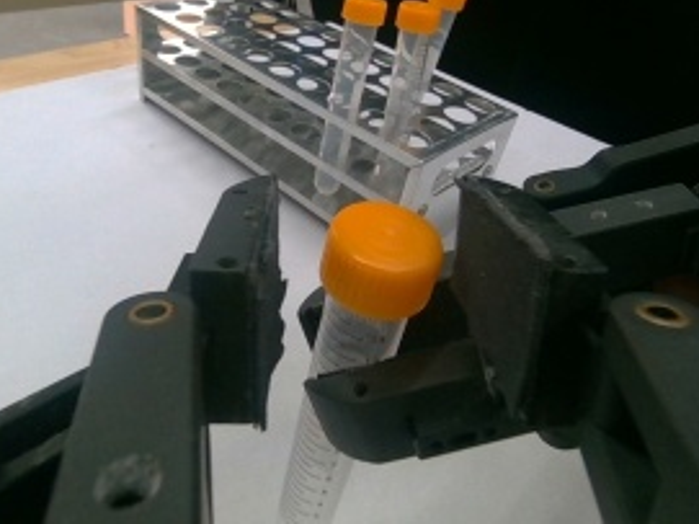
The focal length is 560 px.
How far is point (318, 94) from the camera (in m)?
0.309
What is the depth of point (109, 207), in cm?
31.9
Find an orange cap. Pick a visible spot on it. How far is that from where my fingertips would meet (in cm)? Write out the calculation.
Where the fingertips would meet: at (361, 224), depth ≈ 11.2 cm
Orange cap: at (383, 246), depth ≈ 9.6 cm
Ahead = object depth - fingertip depth = 9.6 - 11.2 = -1.6 cm
Right of the fingertips ≈ 0.2 cm
Down from the fingertips ≈ 0.4 cm
Straight-line distance = √(ahead² + right² + down²) = √((-1.6)² + 0.2² + 0.4²) = 1.7 cm
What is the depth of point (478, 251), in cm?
9.1
